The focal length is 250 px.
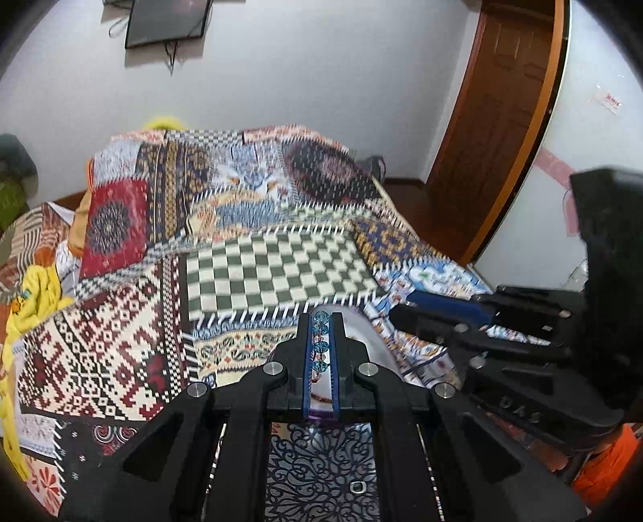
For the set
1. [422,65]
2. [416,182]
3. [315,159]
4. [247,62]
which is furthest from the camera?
[416,182]

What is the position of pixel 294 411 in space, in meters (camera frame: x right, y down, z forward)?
(-0.009, 0.046, 0.065)

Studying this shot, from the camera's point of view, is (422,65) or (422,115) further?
(422,115)

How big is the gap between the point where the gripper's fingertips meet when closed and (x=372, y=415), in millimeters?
71

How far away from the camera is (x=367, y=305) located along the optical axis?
256mm

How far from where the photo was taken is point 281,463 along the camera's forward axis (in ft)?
0.380

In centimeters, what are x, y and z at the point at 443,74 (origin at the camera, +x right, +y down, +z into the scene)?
(95.9, -146.4, 137.3)

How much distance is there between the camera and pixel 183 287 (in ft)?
0.679

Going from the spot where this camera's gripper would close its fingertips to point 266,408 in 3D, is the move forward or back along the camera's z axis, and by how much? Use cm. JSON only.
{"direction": "back", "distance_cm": 6.8}

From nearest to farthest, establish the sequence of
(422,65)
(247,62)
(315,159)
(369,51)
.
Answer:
(315,159) < (247,62) < (369,51) < (422,65)

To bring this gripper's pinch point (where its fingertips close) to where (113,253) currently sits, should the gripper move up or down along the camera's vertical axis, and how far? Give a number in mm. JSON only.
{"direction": "up", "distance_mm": 44}

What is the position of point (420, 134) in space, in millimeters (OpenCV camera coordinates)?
(817, -1033, 1752)

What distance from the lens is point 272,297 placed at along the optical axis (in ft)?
0.767

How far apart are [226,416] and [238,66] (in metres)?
1.399

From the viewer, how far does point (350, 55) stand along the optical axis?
1.091 metres

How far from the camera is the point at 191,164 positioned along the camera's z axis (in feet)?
1.541

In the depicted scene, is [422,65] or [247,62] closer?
[247,62]

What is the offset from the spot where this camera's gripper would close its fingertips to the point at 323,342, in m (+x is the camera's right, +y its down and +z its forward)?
(0.001, 0.006, -0.016)

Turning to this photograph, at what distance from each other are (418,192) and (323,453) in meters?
2.242

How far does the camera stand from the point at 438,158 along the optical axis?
186.7cm

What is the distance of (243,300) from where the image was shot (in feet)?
0.727

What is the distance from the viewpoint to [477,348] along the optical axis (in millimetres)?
90

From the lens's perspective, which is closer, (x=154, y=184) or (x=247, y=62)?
(x=154, y=184)

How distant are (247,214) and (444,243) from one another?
62.30 inches

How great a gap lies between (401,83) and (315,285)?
1.753m

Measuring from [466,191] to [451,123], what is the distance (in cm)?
61.1

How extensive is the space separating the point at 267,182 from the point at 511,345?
0.558 meters
